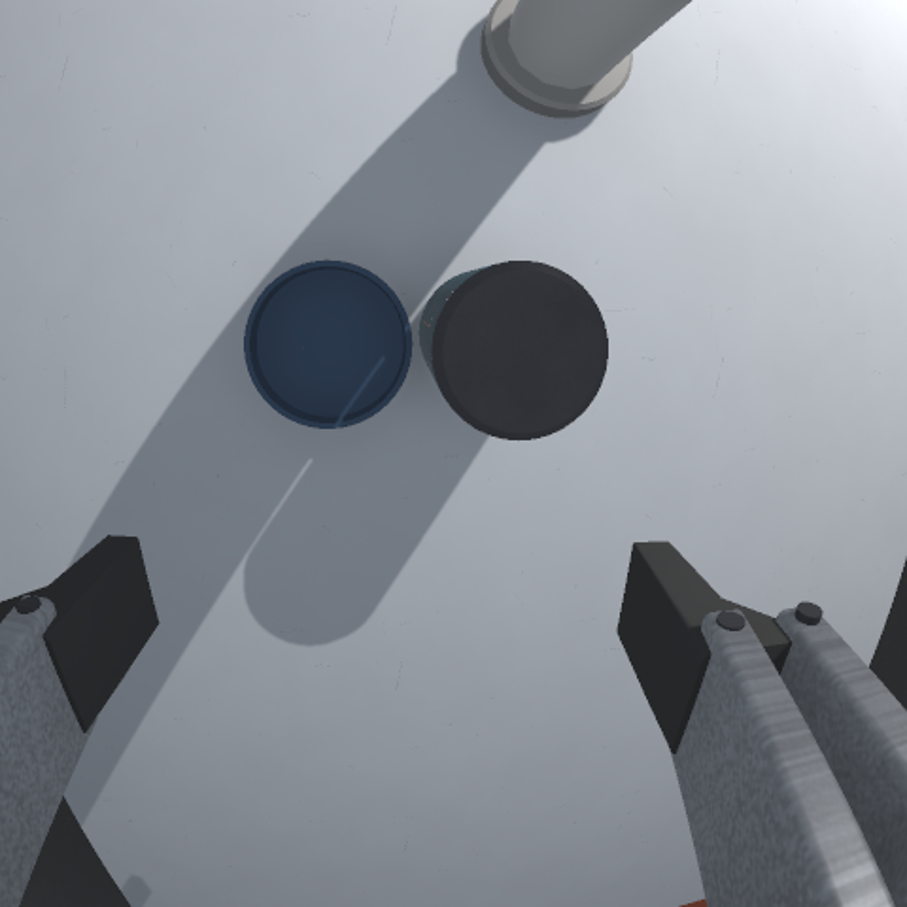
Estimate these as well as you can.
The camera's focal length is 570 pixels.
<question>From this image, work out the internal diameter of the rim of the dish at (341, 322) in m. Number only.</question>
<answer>0.09</answer>
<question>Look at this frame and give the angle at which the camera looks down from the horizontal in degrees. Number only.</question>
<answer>73</answer>
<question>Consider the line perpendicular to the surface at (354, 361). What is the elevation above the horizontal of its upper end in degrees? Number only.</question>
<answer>90</answer>
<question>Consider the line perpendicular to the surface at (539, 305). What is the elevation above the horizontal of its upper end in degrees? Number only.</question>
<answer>90</answer>
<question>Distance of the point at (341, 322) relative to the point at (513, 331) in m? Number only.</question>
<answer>0.13</answer>
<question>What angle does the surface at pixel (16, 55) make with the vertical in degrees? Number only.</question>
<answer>90</answer>
